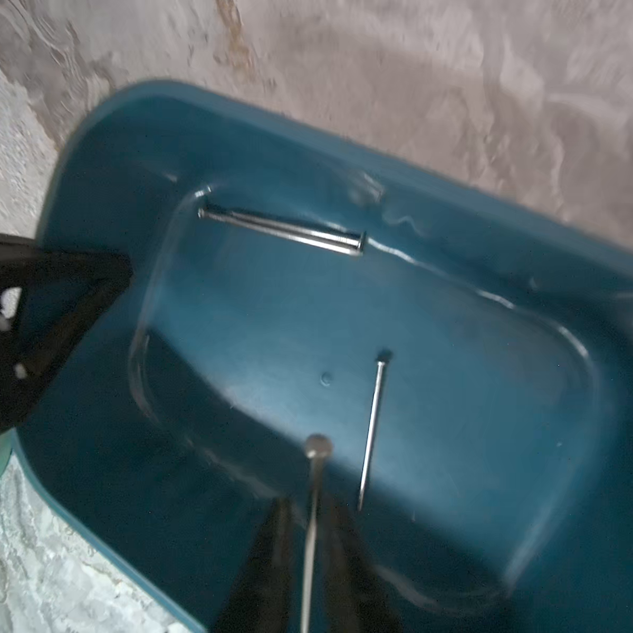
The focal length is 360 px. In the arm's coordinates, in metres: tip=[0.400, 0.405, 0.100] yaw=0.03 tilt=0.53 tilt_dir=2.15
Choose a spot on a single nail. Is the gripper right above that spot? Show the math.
Single nail: at (372, 429)
Where the gripper would land: (366, 424)
Gap right in the picture ≈ 0.003 m
Gap up in the picture ≈ -0.001 m
Picture right, in the arm's axes = (cos(yaw), sin(yaw)) = (cos(0.03), sin(0.03)) = (1.000, 0.030)
Picture up, in the arm's axes = (-sin(yaw), cos(yaw)) = (-0.030, 1.000)
Move = gap right × picture right + gap up × picture up = 0.003 × (1.000, 0.030) + (-0.001) × (-0.030, 1.000) = (0.003, -0.001) m
New position = tip + move = (0.400, 0.405) + (0.003, -0.001) = (0.403, 0.404) m
Length of the move = √(0.003² + (-0.001)²) = 0.003 m
Lined up (within 0.02 m)? 0.003 < 0.02, so yes
